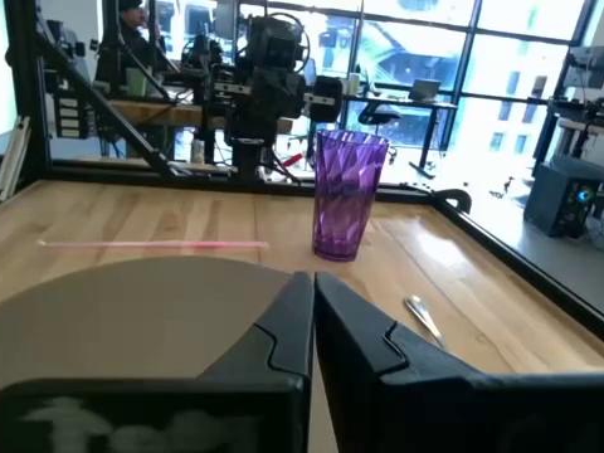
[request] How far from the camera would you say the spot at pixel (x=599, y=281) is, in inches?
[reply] Approximately 102.5 inches
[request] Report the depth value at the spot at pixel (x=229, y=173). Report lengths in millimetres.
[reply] Approximately 786 millimetres
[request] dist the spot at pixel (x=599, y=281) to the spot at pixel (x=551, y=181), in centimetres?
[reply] Approximately 97.5 centimetres
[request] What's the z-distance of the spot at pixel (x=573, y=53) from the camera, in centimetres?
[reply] Approximately 375.6 centimetres
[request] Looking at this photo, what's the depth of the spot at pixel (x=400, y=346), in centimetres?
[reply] Approximately 6.7 centimetres
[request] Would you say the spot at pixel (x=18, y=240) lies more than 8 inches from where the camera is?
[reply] Yes
